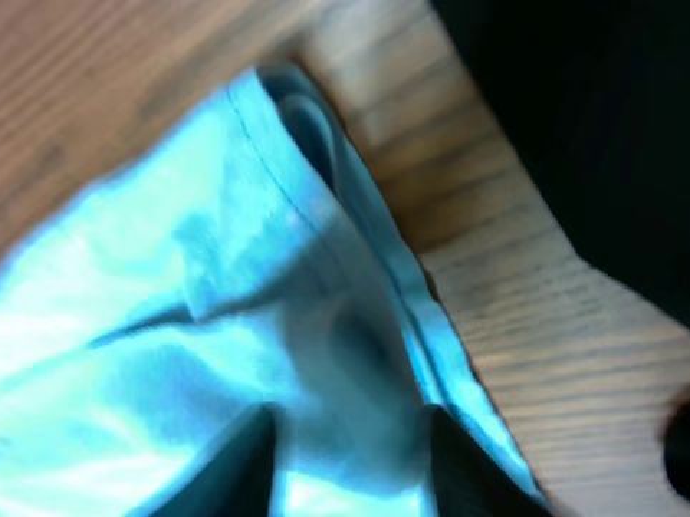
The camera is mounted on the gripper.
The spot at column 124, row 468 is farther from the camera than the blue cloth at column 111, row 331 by 4.9 centimeters.
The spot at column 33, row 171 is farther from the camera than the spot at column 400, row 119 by 3.6 centimeters.
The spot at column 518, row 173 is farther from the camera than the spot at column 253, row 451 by 3.8 centimeters.
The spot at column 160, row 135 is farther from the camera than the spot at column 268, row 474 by 4.3 centimeters.
